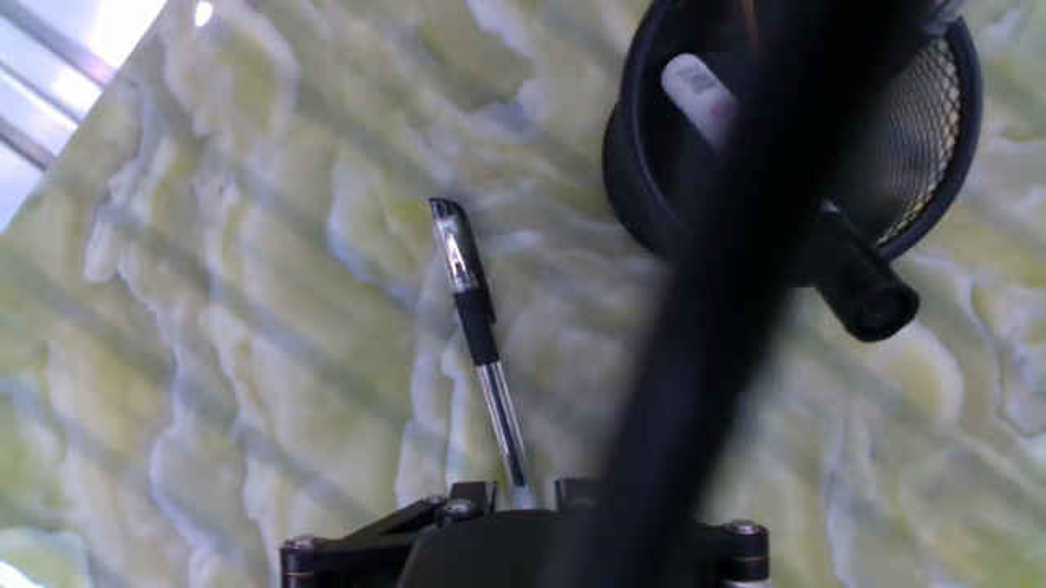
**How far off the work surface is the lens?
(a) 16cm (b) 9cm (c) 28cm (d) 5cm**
c

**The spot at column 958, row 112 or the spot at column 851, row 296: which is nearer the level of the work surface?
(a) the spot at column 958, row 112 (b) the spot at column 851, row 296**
a

